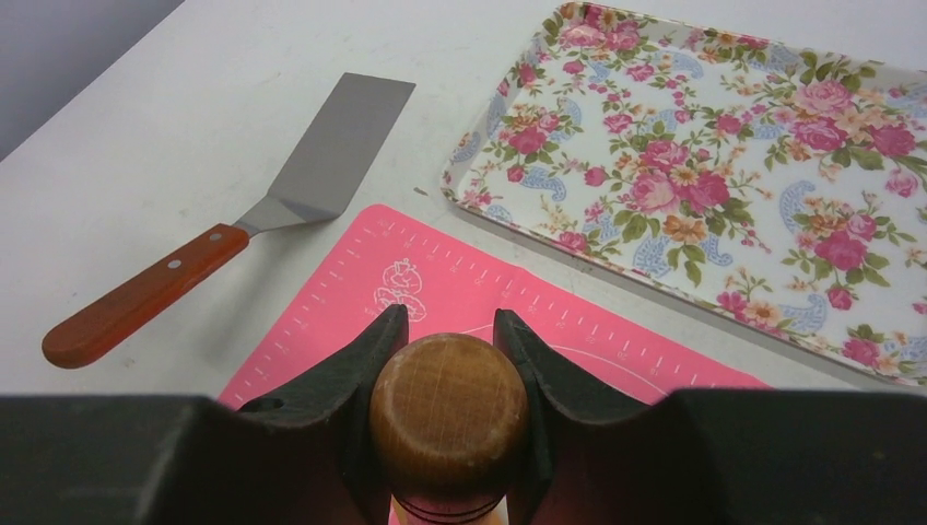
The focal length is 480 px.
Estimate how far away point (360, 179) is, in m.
0.358
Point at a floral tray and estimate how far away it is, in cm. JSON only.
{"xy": [703, 153], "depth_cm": 31.3}
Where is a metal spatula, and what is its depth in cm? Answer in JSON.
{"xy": [326, 166], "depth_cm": 36.9}
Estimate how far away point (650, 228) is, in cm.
29.6
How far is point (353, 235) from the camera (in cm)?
33.6
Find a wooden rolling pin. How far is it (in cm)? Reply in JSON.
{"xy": [448, 401], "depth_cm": 8.1}
